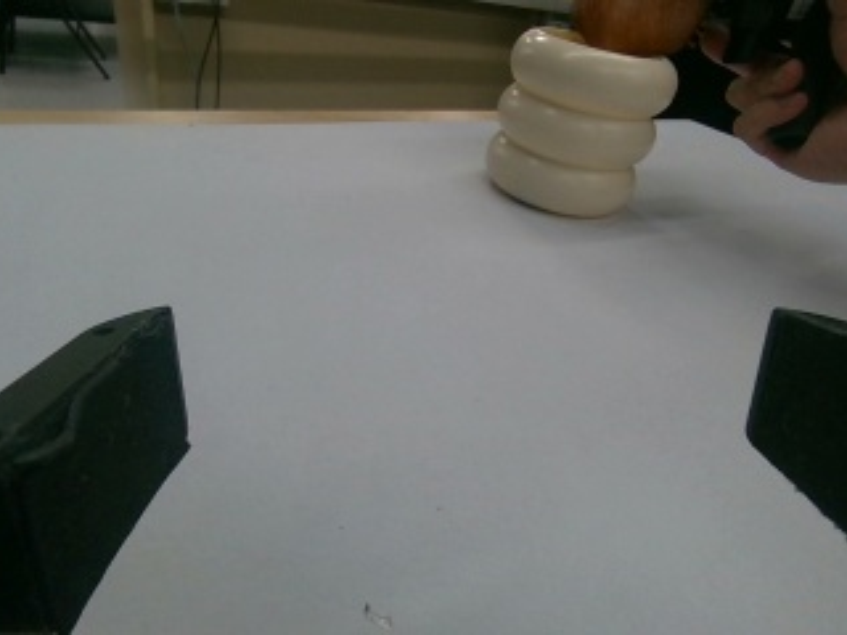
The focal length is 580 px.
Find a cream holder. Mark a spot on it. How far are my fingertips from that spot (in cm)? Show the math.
Where the fingertips would meet: pixel (456, 328), depth ≈ 11.2 cm
Cream holder: pixel (586, 96), depth ≈ 33.4 cm
Ahead = object depth - fingertip depth = 33.4 - 11.2 = 22.2 cm
Right of the fingertips ≈ 9.6 cm
Down from the fingertips ≈ -13.1 cm
Total distance = √(ahead² + right² + down²) = √(22.2² + 9.6² + (-13.1)²) = 27.5 cm
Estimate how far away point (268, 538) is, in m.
0.15
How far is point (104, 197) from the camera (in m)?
0.30
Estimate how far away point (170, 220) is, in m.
0.29
